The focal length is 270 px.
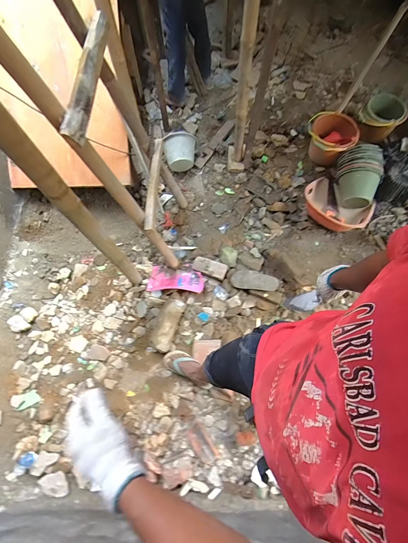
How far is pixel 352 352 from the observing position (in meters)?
0.276

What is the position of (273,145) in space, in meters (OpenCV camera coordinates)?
(0.542, -0.990, 2.109)

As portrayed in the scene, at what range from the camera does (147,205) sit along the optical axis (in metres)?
1.266

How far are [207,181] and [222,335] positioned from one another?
1.108 metres

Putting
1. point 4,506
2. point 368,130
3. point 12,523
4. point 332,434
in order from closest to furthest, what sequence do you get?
point 332,434, point 12,523, point 4,506, point 368,130

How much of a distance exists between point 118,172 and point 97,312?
2.895ft

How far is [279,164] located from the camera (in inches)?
80.53

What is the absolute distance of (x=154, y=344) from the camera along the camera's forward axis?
1433 millimetres

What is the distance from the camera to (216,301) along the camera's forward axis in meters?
1.629

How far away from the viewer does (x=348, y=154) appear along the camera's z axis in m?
1.726

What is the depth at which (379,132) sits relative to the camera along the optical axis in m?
1.969

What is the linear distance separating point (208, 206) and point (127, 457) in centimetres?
166.3

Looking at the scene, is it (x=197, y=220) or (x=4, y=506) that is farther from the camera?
(x=197, y=220)

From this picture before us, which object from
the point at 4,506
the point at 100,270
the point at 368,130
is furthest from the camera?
the point at 368,130

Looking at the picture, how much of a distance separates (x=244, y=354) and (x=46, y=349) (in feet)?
4.301

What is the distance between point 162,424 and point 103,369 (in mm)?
419

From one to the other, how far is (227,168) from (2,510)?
2231mm

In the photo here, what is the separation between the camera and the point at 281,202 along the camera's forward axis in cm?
187.9

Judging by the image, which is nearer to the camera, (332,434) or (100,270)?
(332,434)

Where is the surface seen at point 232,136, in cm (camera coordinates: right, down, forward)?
(22.4, -105.4, 209.8)

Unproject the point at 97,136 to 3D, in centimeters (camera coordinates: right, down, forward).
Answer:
(-61.6, -78.8, 158.5)

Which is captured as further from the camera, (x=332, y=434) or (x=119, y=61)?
(x=119, y=61)

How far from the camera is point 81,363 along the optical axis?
1501 millimetres
